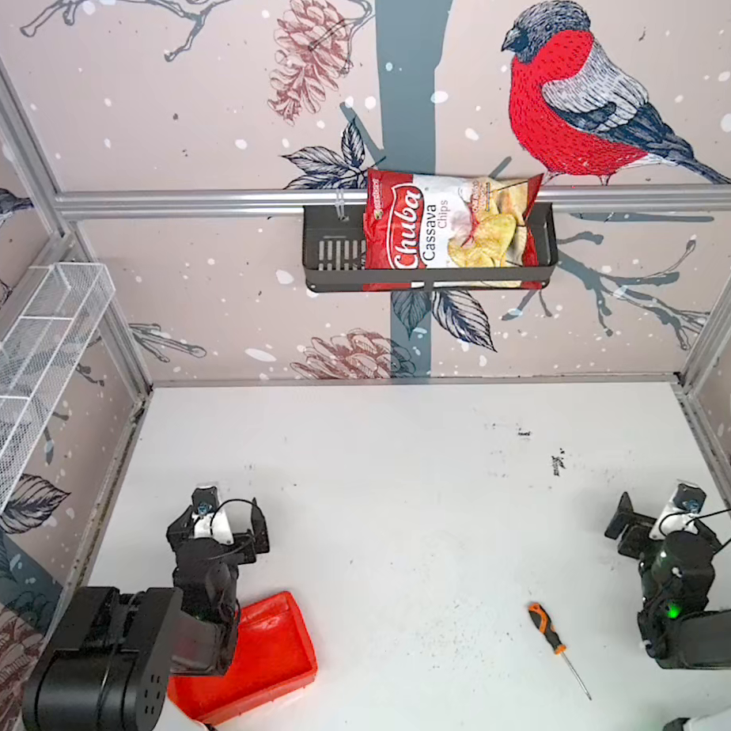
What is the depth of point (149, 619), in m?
0.502
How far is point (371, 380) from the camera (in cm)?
127.8
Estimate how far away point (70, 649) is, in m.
0.478
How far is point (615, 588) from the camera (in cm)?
92.2
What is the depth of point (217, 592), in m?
0.728
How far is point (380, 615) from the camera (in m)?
0.907
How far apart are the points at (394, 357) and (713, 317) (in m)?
0.645
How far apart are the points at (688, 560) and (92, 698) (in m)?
0.649
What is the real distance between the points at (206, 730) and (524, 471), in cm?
68.6
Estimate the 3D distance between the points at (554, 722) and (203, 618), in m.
0.512
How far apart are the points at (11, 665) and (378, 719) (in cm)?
55.0
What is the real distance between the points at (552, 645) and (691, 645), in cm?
24.4
